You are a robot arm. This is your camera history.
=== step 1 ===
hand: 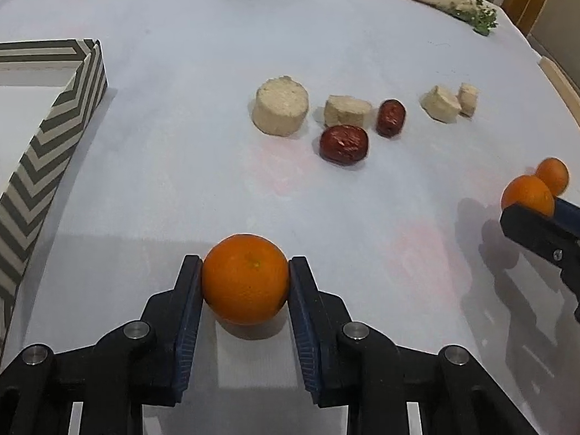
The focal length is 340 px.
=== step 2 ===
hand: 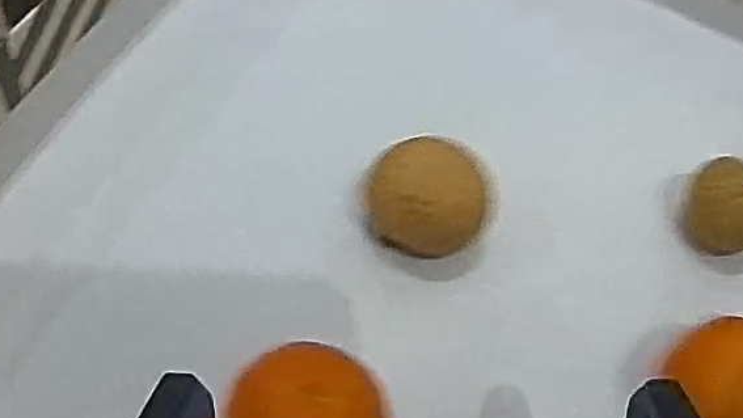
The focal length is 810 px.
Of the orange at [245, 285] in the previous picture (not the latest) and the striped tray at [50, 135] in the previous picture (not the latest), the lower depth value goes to the orange.
